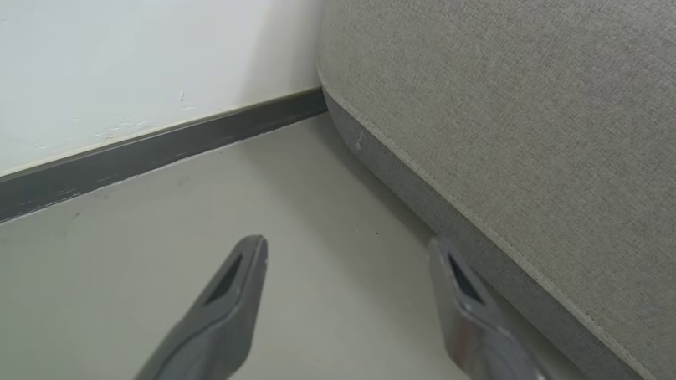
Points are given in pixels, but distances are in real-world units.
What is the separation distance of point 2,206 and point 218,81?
253mm

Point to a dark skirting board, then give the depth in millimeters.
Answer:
(57, 183), 417 millimeters

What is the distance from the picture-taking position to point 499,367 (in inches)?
2.76

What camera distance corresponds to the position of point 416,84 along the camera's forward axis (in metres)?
0.376

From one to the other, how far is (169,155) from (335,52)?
22.6cm

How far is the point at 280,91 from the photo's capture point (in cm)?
55.9

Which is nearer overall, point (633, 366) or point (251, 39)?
point (633, 366)

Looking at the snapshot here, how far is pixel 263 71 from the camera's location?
0.516 metres

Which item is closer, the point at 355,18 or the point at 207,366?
the point at 207,366

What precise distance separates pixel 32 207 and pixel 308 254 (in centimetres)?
28.4

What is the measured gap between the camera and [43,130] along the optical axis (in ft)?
1.263

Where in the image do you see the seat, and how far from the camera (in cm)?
(601, 125), 27.3 cm

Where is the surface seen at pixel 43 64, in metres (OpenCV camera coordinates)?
(-0.246, -0.105, 0.349)

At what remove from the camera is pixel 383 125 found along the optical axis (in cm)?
42.1

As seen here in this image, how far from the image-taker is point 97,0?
0.346 m

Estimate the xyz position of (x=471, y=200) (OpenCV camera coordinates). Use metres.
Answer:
(0.124, 0.010, 0.369)

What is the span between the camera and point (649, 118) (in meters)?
0.253

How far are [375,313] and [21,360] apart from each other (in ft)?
1.045

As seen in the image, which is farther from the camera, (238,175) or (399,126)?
(238,175)
